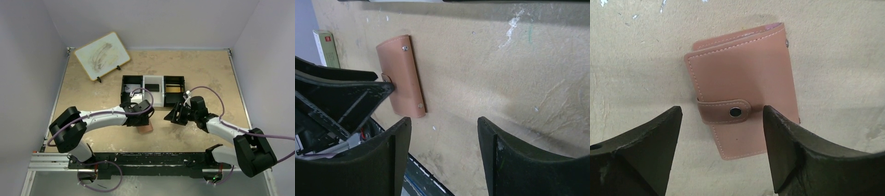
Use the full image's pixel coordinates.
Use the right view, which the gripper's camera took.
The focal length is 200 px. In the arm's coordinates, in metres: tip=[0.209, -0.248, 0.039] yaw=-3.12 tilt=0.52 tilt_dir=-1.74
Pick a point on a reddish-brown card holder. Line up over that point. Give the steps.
Reddish-brown card holder: pixel (742, 80)
Where the gripper would land: (721, 108)
Gap right in the image ≈ 0.015 m
Gap up in the image ≈ 0.022 m
Image right, in the arm's axes = (cos(yaw), sin(yaw)) = (cos(-3.12), sin(-3.12)) = (-1.000, -0.022)
Image up, in the arm's axes = (-sin(yaw), cos(yaw)) = (0.022, -1.000)
Move = gap right * image right + gap up * image up = 0.015 * (-1.000, -0.022) + 0.022 * (0.022, -1.000) = (-0.015, -0.022) m
Target = tip + move = (0.209, -0.248) + (-0.015, -0.022) = (0.194, -0.270) m
Distance to move = sqrt((-0.015)^2 + (-0.022)^2) = 0.027 m
Already lined up (within 0.02 m)? 0.027 >= 0.02, so no
